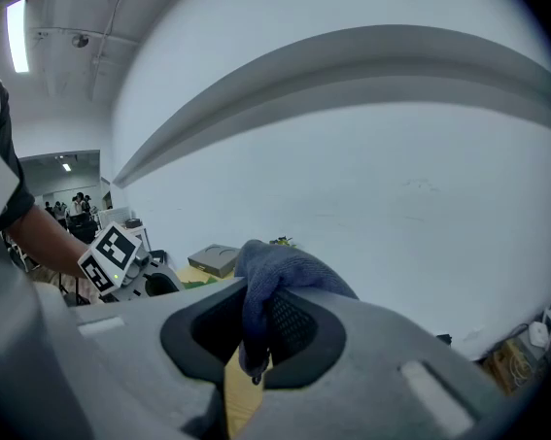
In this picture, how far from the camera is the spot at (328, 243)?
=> ~52.8 centimetres
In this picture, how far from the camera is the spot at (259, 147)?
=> ~53.6 centimetres
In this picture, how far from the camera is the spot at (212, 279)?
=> ~57.9 centimetres
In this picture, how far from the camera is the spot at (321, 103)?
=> ~39.8 centimetres
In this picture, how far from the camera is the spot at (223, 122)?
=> ~57.3 centimetres
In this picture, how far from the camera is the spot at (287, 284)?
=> ~9.2 centimetres
